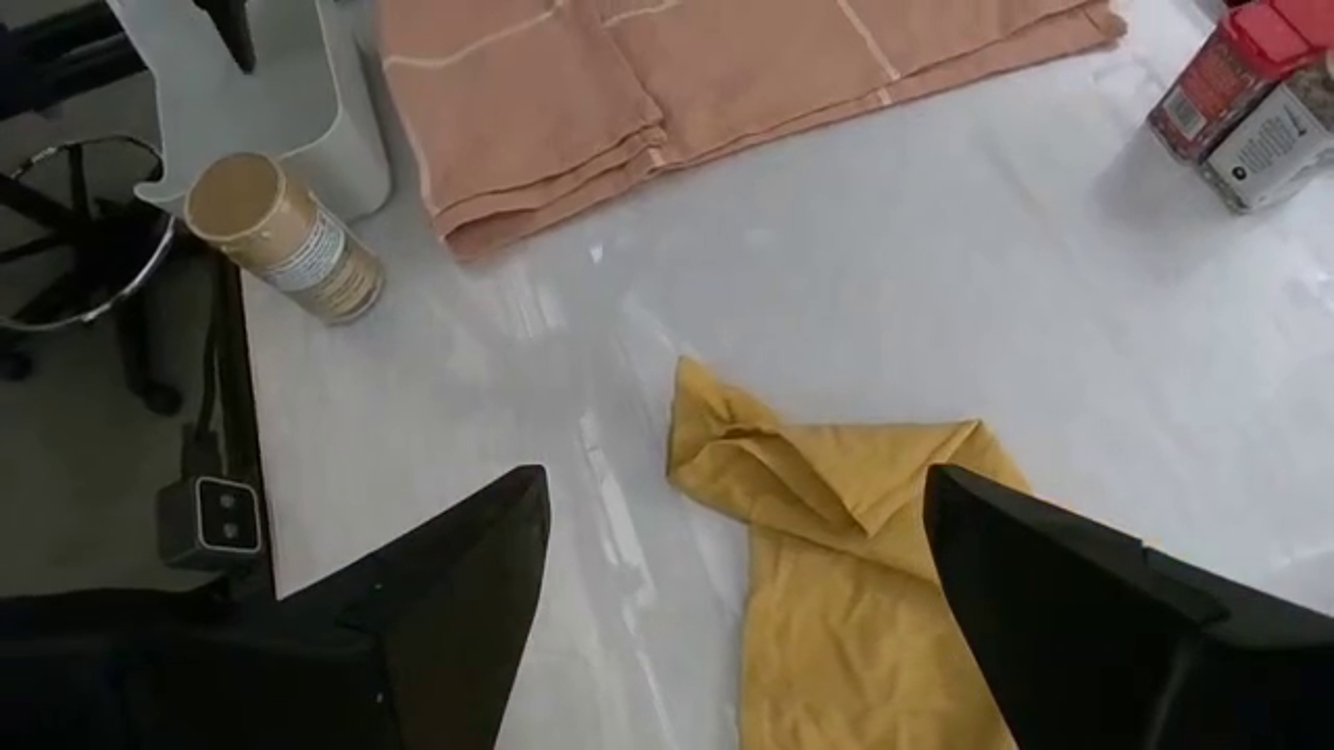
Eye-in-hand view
Quick check: width of the spice jar seen at (257, 215)?
5.3 cm
I'd like to know the distance between the spice jar seen at (257, 215) and the red-lidded jar seen at (1272, 38).
55.3 cm
